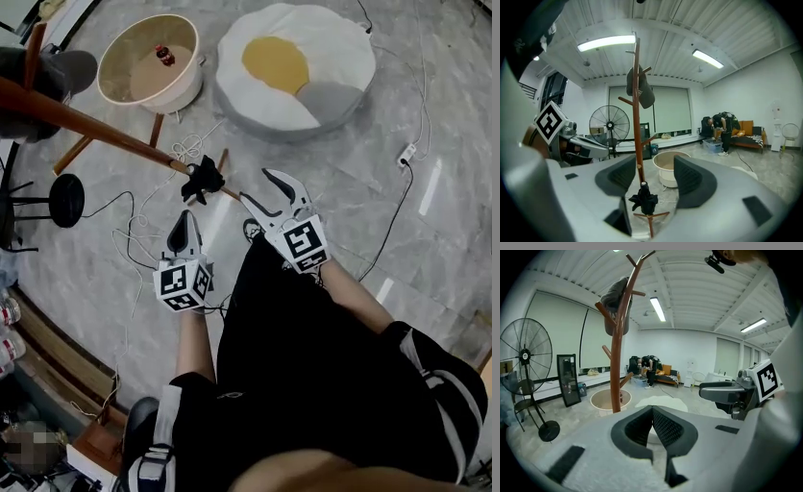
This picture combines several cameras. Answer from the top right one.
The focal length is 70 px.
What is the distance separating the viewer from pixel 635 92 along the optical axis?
35.0cm

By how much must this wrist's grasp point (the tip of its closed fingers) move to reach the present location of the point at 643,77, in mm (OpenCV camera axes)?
(-55, -308, 276)

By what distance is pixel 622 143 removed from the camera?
2.38 meters

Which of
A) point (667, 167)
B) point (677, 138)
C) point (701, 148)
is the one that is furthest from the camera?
point (677, 138)

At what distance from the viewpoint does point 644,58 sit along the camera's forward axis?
1681 mm

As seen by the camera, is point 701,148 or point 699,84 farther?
point 699,84

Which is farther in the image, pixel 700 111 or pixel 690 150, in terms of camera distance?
pixel 700 111

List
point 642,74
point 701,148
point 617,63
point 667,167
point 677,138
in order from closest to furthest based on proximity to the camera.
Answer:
point 642,74 → point 667,167 → point 617,63 → point 701,148 → point 677,138

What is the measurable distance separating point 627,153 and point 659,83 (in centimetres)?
300.5

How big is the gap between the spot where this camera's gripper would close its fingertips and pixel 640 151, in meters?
0.27

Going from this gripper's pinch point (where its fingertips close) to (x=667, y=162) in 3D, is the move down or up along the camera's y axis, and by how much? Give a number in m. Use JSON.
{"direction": "down", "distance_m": 0.787}

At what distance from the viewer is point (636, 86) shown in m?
0.35

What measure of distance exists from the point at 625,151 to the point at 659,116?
1.84m

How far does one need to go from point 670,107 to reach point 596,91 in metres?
3.09

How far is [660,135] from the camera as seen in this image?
2.93m

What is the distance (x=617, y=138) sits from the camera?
1.38m

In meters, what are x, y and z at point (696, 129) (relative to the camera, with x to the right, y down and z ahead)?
(1.906, 0.413, 2.949)

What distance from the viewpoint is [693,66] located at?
6.604ft

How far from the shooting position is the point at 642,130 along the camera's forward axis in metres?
1.93

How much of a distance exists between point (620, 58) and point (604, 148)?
8.076ft

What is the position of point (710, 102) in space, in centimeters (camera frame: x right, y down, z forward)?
(281.2, -88.9, 293.7)

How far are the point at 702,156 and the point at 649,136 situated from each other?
1634mm

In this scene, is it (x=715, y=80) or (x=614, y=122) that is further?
(x=715, y=80)

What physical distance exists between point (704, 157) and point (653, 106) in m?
2.45

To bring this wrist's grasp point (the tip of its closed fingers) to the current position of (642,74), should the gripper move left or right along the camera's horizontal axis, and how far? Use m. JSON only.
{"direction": "left", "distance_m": 0.057}

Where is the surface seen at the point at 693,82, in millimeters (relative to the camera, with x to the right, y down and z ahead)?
(2011, -1919, 3048)

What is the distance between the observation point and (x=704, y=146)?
2.13 metres
